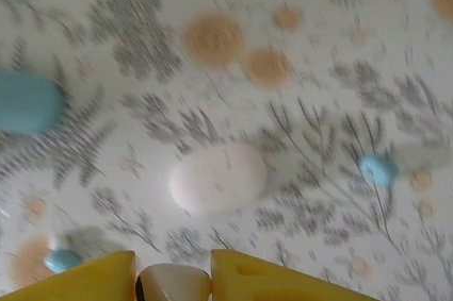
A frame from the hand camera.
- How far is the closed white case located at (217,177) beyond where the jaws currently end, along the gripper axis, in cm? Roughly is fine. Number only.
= 14
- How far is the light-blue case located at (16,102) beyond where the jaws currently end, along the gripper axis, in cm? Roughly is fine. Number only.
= 18
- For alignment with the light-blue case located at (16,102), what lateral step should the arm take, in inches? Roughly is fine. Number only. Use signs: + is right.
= -4
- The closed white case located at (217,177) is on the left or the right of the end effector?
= right
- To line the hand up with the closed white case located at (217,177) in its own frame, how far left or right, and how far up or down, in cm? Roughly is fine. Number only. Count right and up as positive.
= [3, -7]
